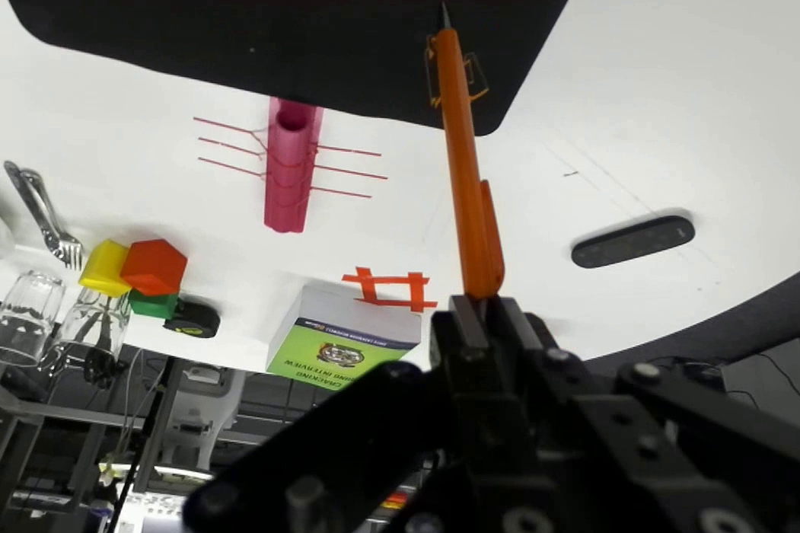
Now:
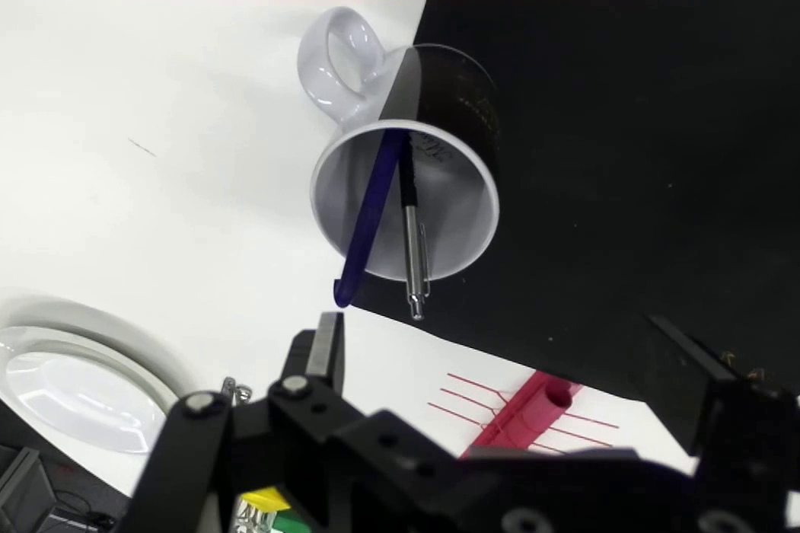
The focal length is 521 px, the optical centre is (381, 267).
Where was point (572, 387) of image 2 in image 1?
[314, 112]
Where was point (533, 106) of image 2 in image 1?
out of view
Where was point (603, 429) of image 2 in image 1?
[367, 159]
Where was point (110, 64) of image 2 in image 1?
out of view
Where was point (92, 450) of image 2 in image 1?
out of view
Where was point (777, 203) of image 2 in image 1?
out of view
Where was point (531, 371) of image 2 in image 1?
[265, 99]
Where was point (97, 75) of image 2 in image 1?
out of view
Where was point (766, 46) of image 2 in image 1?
out of view
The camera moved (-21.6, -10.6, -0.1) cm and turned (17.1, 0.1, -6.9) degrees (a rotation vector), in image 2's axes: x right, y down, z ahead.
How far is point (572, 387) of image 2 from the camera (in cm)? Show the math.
Same point in image 1: (314, 112)
Lens distortion: small
Without the rotation = (314, 112) rotated by (-17.1, -0.1, 6.9) degrees = (325, 265)
Disparity in x = 325 - 572 = -247 px
Pixels from centre = 325 - 381 = -56 px
Depth = (focal length * move right - pixels from centre * move ahead) / disparity = (521 * (-21.6) - (-56) * (-0.1)) / (-247) = (-11253.6 - 5.6) / (-247) = -11259.2 / (-247) = 45.6 cm
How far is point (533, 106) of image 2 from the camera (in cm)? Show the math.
Same point in image 1: out of view, so can't triangulate
Depth ~ 29.8 cm
